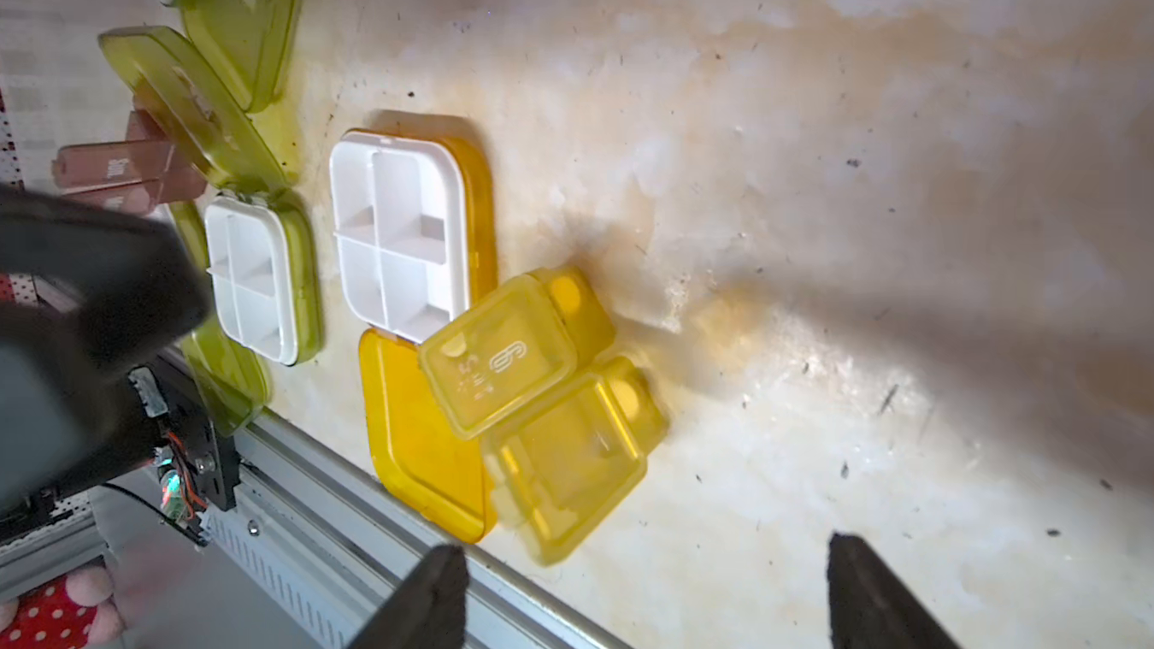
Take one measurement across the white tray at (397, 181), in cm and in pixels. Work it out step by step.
True size ≈ 6.3 cm
Edges: (395, 138), (406, 338)
Size in the image = √((406 − 395)² + (338 − 138)²) = 200 px
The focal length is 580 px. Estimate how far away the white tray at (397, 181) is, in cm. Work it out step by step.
Depth = focal length × true size / size in the image = 580 × 6.3 / 200 = 18.3 cm
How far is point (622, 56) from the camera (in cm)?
15.0
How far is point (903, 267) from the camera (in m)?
0.123
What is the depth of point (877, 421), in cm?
13.3
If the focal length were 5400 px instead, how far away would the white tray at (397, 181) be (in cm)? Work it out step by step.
Depth = focal length × true size / size in the image = 5400 × 6.3 / 200 = 170.1 cm
